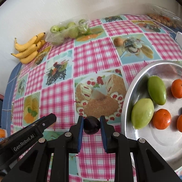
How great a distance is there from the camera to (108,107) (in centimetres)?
16.4

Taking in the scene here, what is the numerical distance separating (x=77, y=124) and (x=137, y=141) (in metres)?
0.070

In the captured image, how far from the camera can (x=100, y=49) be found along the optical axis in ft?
0.733

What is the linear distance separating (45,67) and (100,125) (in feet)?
0.935

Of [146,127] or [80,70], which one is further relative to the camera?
[80,70]

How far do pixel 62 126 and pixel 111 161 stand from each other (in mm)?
135

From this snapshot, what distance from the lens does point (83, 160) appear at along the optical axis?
137mm

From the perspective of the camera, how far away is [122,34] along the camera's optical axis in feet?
0.719

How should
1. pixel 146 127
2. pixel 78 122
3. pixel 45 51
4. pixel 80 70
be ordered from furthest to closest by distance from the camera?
pixel 45 51 → pixel 80 70 → pixel 146 127 → pixel 78 122

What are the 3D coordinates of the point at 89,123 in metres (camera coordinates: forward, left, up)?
(0.110, 0.002, -0.044)

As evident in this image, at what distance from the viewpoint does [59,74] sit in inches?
9.52

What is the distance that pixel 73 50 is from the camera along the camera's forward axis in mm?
259

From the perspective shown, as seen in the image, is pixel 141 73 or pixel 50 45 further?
pixel 50 45

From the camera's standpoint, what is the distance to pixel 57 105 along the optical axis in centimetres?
20.5

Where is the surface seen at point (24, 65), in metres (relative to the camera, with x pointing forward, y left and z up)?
(0.402, 0.419, 0.168)

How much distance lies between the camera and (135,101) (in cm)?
13.8

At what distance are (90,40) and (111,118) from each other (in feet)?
0.793
